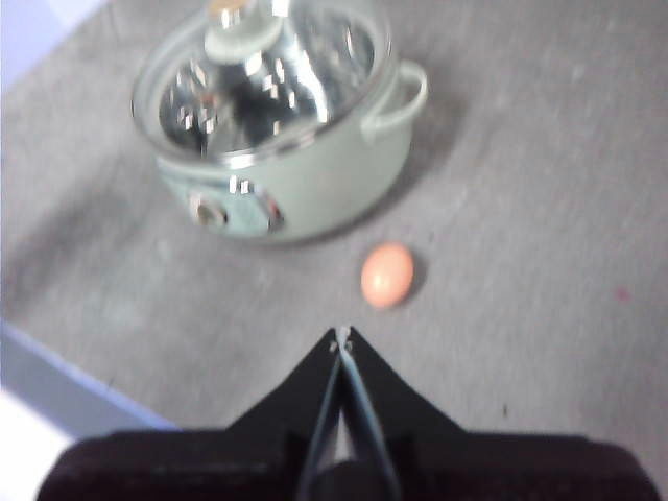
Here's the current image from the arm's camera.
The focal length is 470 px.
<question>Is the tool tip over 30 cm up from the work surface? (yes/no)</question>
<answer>No.</answer>
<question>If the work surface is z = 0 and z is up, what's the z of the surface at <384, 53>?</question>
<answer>Roughly 13.3 cm.</answer>
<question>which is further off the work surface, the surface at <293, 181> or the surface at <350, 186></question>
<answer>The surface at <293, 181>.</answer>
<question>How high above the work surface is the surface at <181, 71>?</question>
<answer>Roughly 11.3 cm.</answer>
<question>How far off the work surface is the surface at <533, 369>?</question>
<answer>Roughly 0.0 cm.</answer>
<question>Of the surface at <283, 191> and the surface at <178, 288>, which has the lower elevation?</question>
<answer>The surface at <178, 288>.</answer>
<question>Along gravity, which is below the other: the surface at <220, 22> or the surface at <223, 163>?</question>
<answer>The surface at <223, 163>.</answer>
